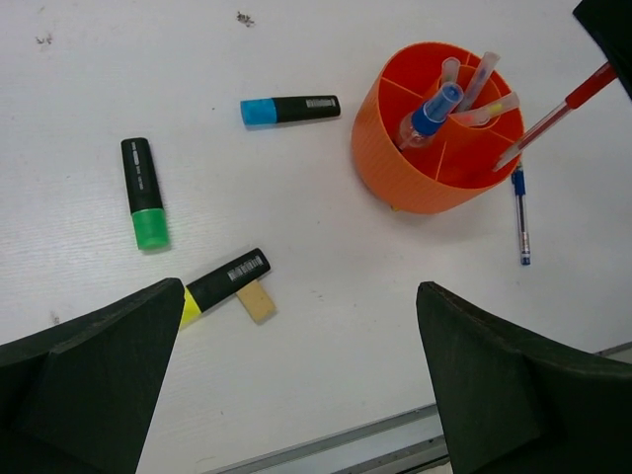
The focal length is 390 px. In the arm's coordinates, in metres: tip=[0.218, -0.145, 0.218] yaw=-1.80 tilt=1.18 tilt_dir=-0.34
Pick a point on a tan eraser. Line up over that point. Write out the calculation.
Tan eraser: pixel (253, 296)
Going straight down, the gripper lands at: (247, 325)
Offset right in the picture ≈ 0.003 m
Offset up in the picture ≈ 0.024 m
Picture right, in the arm's axes = (cos(yaw), sin(yaw)) = (cos(-1.80), sin(-1.80)) = (-0.227, -0.974)
Picture up, in the arm's axes = (-sin(yaw), cos(yaw)) = (0.974, -0.227)
Move = offset right × picture right + offset up × picture up = 0.003 × (-0.227, -0.974) + 0.024 × (0.974, -0.227) = (0.023, -0.008) m
Goal = tip + move = (0.218, -0.145) + (0.023, -0.008) = (0.241, -0.153) m
Distance to move = √(0.023² + (-0.008)²) = 0.024 m
Lined up before moving (within 0.02 m)? 0.024 ≥ 0.02, so no
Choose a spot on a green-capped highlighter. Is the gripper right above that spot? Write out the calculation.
Green-capped highlighter: pixel (143, 192)
Going straight down, the gripper lands at: (247, 325)
Offset right in the picture ≈ -0.098 m
Offset up in the picture ≈ 0.111 m
Picture right, in the arm's axes = (cos(yaw), sin(yaw)) = (cos(-1.80), sin(-1.80)) = (-0.227, -0.974)
Picture up, in the arm's axes = (-sin(yaw), cos(yaw)) = (0.974, -0.227)
Move = offset right × picture right + offset up × picture up = -0.098 × (-0.227, -0.974) + 0.111 × (0.974, -0.227) = (0.130, 0.070) m
Goal = tip + move = (0.218, -0.145) + (0.130, 0.070) = (0.348, -0.075) m
Distance to move = √(0.130² + 0.070²) = 0.148 m
Lined up (within 0.02 m)? 0.148 ≥ 0.02, so no
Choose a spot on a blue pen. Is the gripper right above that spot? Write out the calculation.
Blue pen: pixel (518, 187)
Going straight down, the gripper lands at: (247, 325)
Offset right in the picture ≈ 0.304 m
Offset up in the picture ≈ 0.162 m
Picture right, in the arm's axes = (cos(yaw), sin(yaw)) = (cos(-1.80), sin(-1.80)) = (-0.227, -0.974)
Picture up, in the arm's axes = (-sin(yaw), cos(yaw)) = (0.974, -0.227)
Move = offset right × picture right + offset up × picture up = 0.304 × (-0.227, -0.974) + 0.162 × (0.974, -0.227) = (0.089, -0.333) m
Goal = tip + move = (0.218, -0.145) + (0.089, -0.333) = (0.307, -0.478) m
Distance to move = √(0.089² + (-0.333)²) = 0.345 m
Lined up (within 0.02 m)? 0.345 ≥ 0.02, so no
